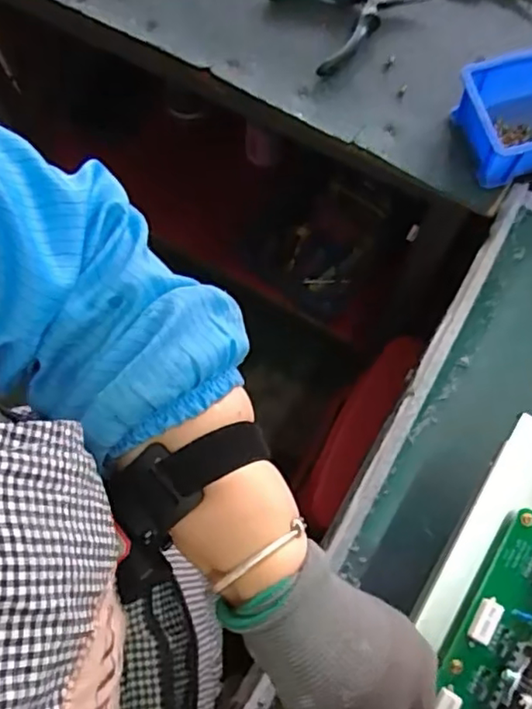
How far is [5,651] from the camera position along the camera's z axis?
18.7 cm

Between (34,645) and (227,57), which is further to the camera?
(227,57)

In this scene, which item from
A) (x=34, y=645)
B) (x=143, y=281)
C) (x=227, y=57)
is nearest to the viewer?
(x=34, y=645)

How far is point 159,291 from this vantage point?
0.932 ft

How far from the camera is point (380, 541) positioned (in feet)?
1.558

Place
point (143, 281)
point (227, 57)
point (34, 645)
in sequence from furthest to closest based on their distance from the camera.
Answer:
point (227, 57), point (143, 281), point (34, 645)

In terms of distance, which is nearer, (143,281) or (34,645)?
(34,645)

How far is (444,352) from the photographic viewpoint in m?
0.523

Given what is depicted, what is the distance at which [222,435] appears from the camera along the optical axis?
0.290 metres

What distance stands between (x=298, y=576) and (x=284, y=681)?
0.049 metres

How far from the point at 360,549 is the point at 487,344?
20.6 centimetres

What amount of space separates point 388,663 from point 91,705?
0.427ft

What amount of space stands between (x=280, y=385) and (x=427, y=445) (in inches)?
32.08

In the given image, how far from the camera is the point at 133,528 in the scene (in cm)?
30.7

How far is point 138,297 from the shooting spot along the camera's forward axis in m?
0.277

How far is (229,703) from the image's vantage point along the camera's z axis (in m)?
0.459

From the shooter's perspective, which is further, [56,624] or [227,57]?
[227,57]

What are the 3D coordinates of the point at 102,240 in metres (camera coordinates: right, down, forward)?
(-0.073, -0.050, 0.282)

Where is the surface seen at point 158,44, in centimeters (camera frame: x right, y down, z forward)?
(-10.7, -31.2, 64.1)

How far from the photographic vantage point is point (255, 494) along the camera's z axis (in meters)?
0.280

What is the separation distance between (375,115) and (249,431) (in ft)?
1.388

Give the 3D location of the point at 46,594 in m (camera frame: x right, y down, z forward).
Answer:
(-0.071, 0.080, 0.200)

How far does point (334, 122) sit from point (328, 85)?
49 millimetres
